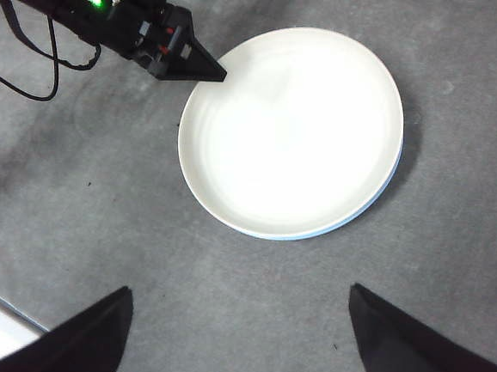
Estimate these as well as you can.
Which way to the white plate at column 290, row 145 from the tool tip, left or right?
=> right
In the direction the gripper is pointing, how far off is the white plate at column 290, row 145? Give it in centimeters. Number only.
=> 26.9
